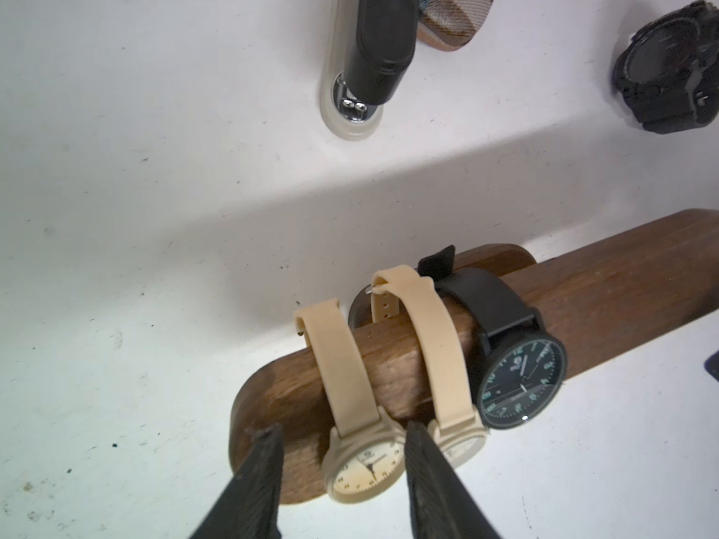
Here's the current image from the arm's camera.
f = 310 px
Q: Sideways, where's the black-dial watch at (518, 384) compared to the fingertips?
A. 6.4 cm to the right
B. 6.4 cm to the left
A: A.
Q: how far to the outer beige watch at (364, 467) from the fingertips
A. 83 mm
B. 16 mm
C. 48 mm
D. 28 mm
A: B.
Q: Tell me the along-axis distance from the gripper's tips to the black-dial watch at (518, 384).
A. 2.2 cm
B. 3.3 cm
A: A.
